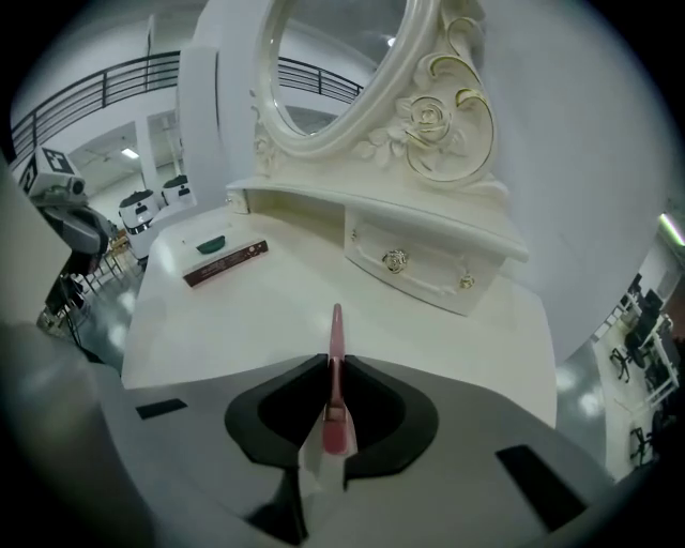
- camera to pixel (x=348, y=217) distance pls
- 19.4 centimetres
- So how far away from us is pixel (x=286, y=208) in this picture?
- 46.5 centimetres
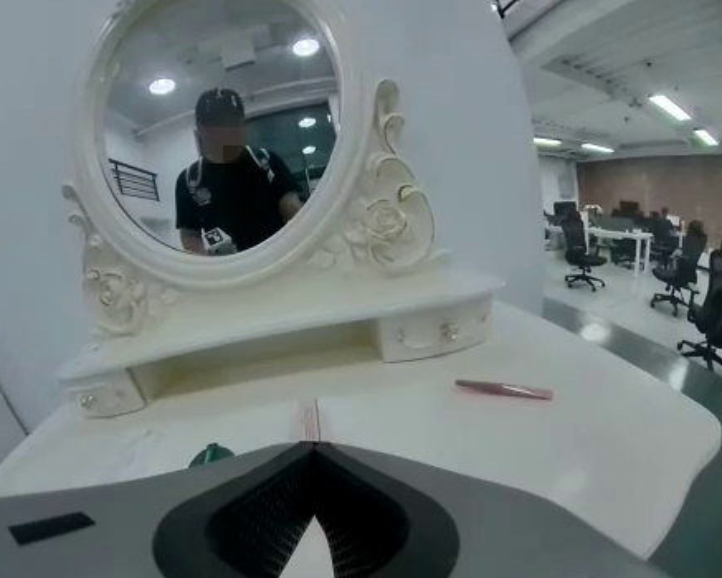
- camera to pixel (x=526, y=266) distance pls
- 53.0 centimetres
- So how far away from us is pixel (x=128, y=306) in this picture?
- 34.1 centimetres
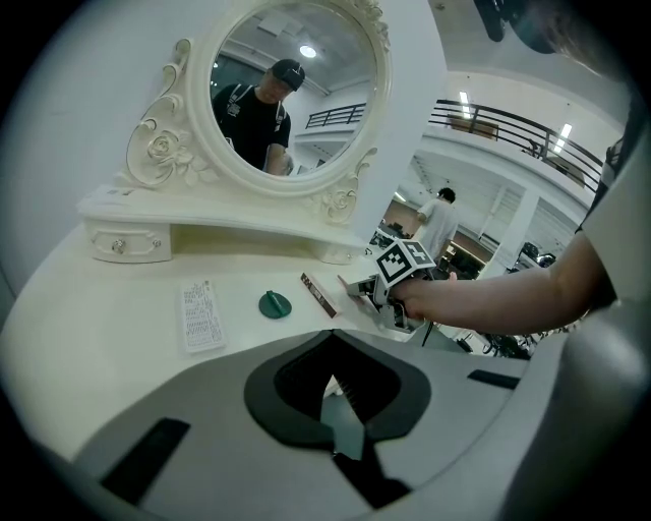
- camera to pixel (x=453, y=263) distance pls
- 401.3 centimetres
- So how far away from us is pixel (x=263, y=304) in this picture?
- 23.9 centimetres
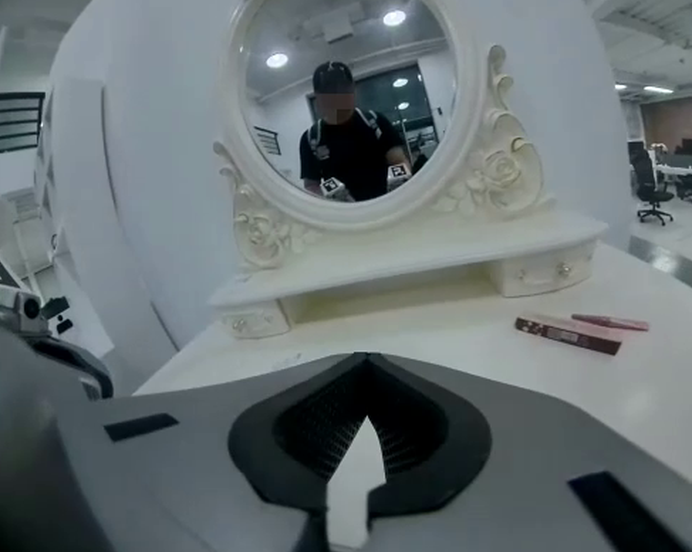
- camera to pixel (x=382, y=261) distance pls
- 35.3 centimetres
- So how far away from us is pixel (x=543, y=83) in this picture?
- 19.9 centimetres
